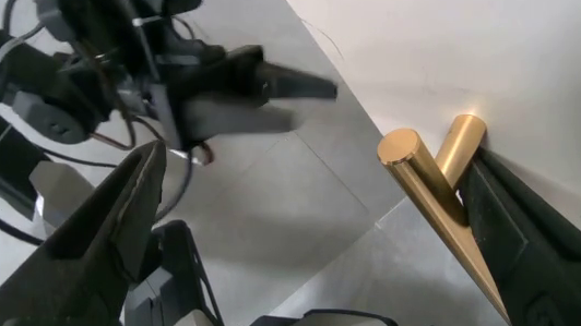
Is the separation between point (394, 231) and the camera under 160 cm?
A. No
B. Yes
B.
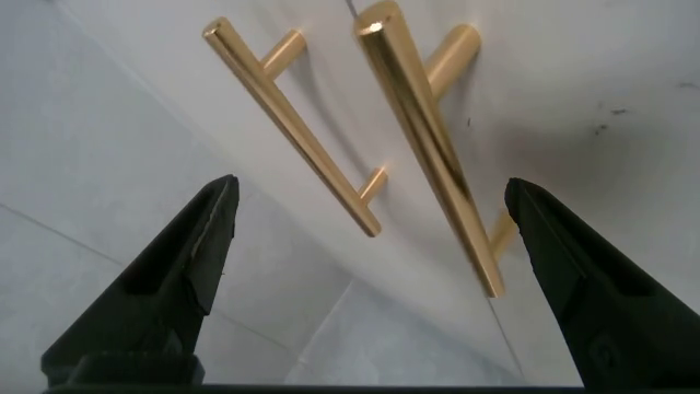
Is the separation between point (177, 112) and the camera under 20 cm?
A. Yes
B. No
B.
